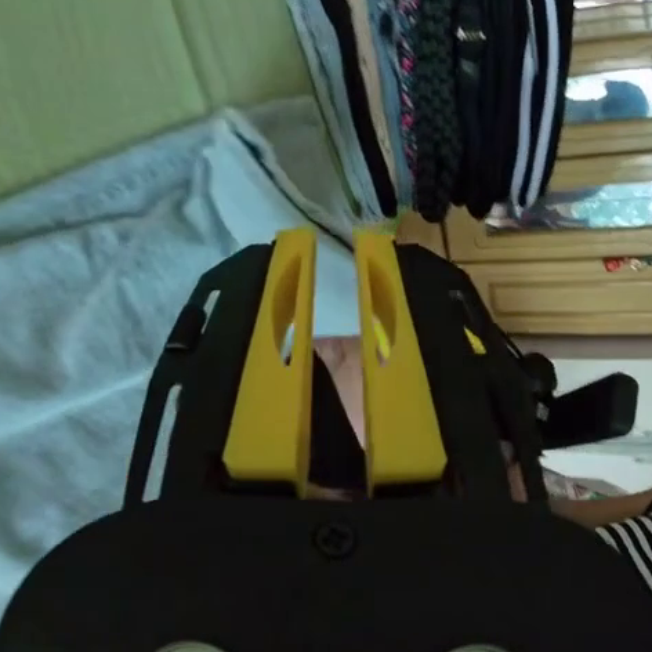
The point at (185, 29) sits 339 mm from the camera.
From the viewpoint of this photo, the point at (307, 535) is 55 mm away.
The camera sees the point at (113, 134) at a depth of 303 mm.
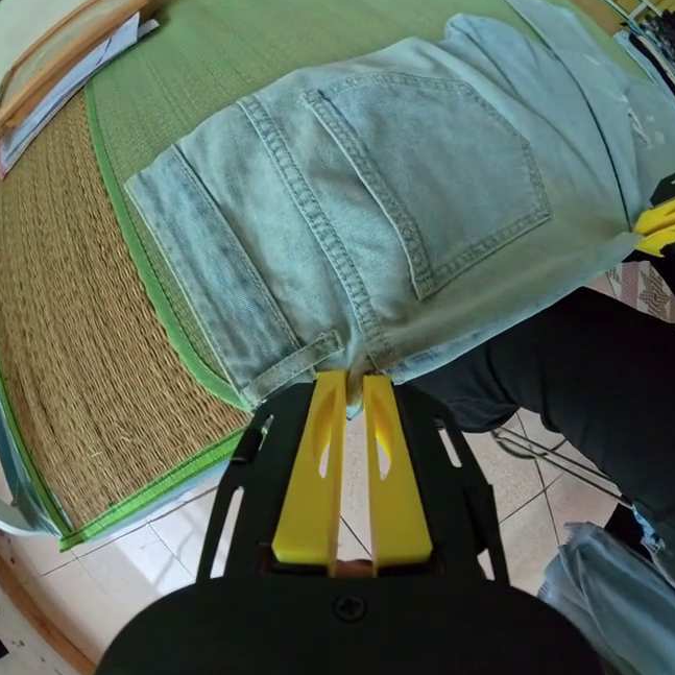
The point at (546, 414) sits 266 mm from the camera.
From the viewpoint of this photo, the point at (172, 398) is 227 mm away.
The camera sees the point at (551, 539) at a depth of 732 mm.
